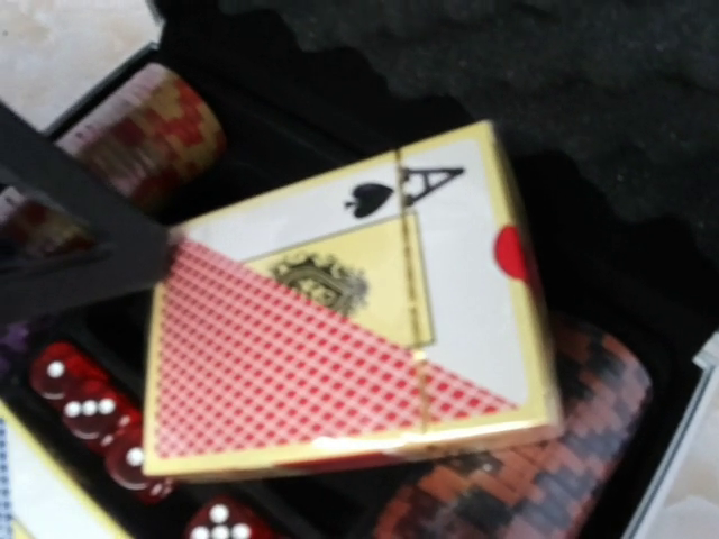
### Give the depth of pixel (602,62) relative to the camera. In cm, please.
Approx. 9.8 centimeters

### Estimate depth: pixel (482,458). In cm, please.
Approx. 11.2 centimeters

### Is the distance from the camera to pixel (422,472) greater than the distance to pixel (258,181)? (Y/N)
N

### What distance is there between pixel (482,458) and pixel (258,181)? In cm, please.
Approx. 10.4 centimeters

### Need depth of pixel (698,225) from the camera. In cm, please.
Approx. 11.8 centimeters

